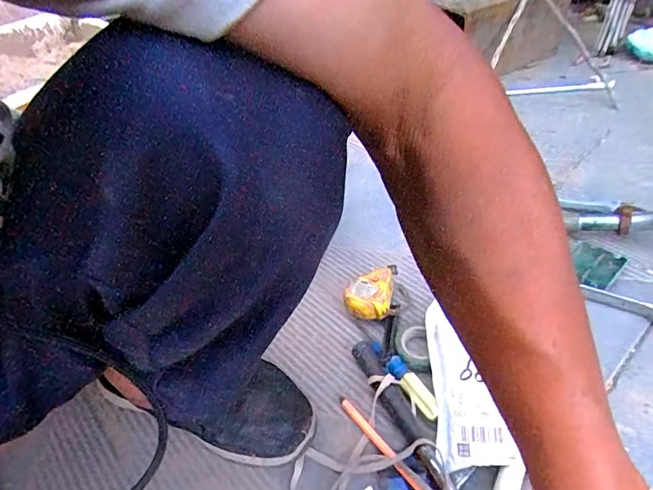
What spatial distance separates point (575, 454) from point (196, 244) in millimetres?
230

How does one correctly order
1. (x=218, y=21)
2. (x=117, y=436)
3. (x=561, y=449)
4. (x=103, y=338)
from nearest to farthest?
(x=218, y=21) < (x=561, y=449) < (x=103, y=338) < (x=117, y=436)

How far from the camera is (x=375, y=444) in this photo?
17.05 inches

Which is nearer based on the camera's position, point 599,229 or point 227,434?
point 227,434

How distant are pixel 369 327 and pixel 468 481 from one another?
19.9 centimetres

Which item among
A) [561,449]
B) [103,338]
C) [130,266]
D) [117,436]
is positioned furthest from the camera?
[117,436]

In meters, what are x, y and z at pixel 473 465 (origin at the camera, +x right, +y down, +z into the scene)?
(0.134, 0.202, 0.401)

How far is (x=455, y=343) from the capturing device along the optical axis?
1.522 ft

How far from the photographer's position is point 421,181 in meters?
0.201

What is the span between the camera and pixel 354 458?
16.96 inches

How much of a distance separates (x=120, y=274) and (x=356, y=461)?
285mm

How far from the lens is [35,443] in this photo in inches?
18.27

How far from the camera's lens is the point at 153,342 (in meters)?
0.354

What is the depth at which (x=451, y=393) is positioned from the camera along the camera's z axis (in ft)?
1.439

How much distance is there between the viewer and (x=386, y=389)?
1.517 ft

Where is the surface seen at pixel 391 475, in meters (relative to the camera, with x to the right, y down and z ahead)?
(0.061, 0.215, 0.409)

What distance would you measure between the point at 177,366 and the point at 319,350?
0.664ft

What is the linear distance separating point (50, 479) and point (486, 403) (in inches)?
17.55

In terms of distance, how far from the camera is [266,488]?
426 millimetres

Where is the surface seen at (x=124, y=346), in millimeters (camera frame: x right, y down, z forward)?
(-165, 83, 357)

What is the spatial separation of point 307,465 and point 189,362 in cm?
16.9

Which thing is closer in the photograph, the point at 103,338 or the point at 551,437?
the point at 551,437

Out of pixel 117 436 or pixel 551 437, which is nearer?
pixel 551 437
